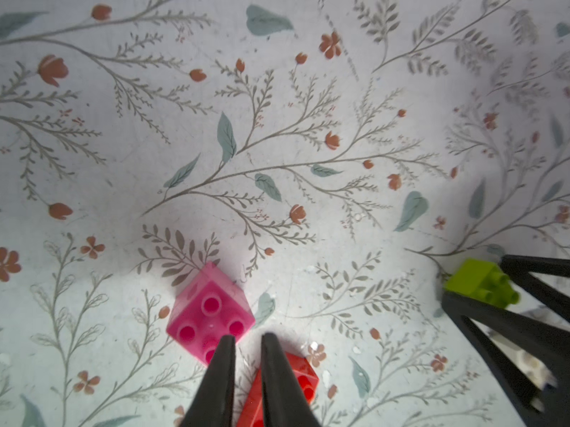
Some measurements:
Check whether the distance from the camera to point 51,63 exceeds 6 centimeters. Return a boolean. True
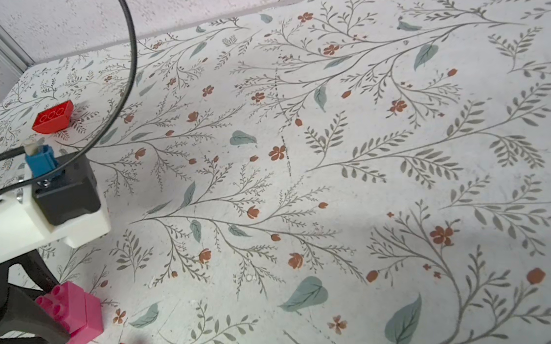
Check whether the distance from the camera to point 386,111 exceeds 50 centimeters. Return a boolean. False
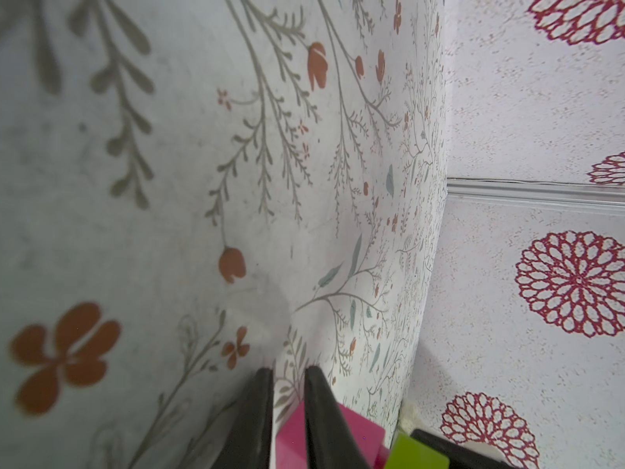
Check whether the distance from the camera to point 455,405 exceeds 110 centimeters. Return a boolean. False
